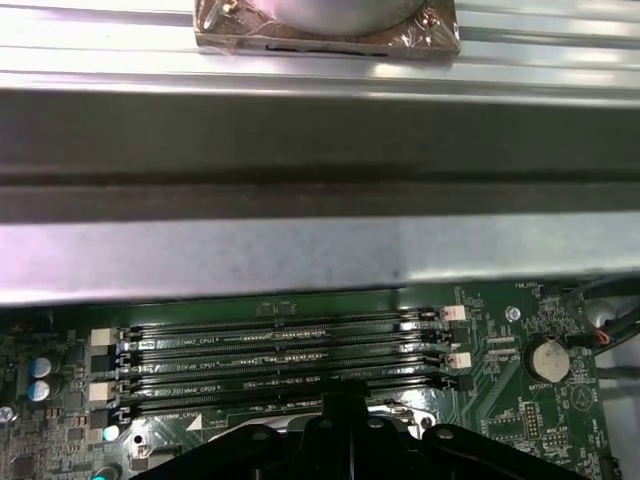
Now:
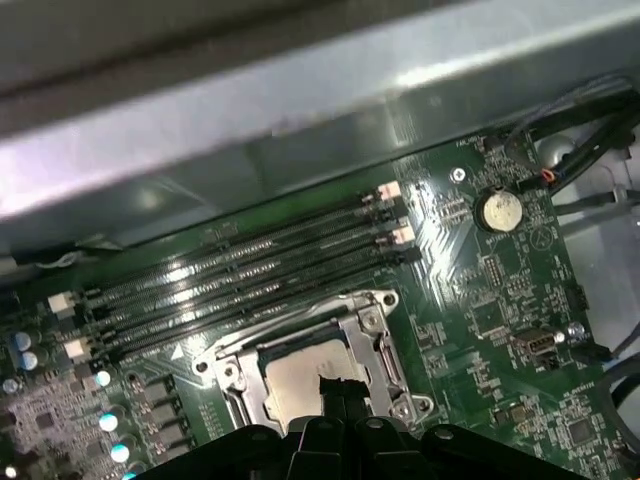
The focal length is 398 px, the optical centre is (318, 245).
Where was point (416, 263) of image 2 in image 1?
[459, 391]
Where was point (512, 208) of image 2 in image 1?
[560, 360]
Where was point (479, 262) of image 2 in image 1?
[519, 406]
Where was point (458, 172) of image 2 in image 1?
[514, 311]
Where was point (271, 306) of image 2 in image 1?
[307, 399]
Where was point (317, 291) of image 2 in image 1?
hidden
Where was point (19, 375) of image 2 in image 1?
[18, 404]
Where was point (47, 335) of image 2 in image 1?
[66, 367]
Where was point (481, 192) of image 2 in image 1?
[531, 336]
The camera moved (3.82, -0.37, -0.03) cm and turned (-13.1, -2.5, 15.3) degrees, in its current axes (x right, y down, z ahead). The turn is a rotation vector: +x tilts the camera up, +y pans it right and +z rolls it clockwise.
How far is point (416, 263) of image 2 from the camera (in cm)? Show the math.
In image 1: (459, 391)
Lens distortion: small
With the camera's turn undone = (459, 391) rotated by (13.1, 2.5, -15.3) degrees = (493, 254)
Shift in x = 493 - 416 = 77 px
Pixels from centre = 493 - 318 = 175 px
Depth = (focal length * move right - pixels from centre * move ahead) / shift = (398 * 3.82 - 175 * (-0.03)) / 77 = (1520.36 - (-5.25)) / 77 = 1525.61 / 77 = 19.8 cm
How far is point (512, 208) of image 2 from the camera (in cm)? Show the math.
In image 1: (560, 360)
Lens distortion: small
With the camera's turn undone = (560, 360) rotated by (13.1, 2.5, -15.3) degrees = (589, 199)
Shift in x = 589 - 512 = 77 px
Pixels from centre = 589 - 318 = 271 px
Depth = (focal length * move right - pixels from centre * move ahead) / shift = (398 * 3.82 - 271 * (-0.03)) / 77 = (1520.36 - (-8.13)) / 77 = 1528.49 / 77 = 19.9 cm
